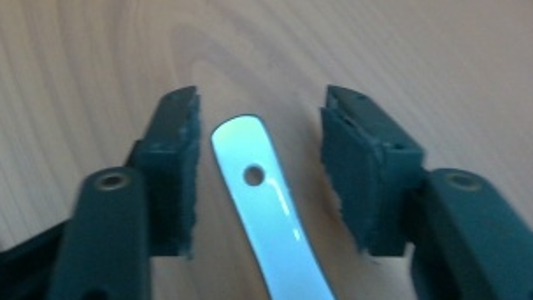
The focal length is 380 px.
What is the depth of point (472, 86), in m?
0.121
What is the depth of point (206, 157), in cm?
12.3
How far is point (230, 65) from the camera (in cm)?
13.1
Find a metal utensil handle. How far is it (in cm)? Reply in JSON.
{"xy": [270, 209], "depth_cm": 11.6}
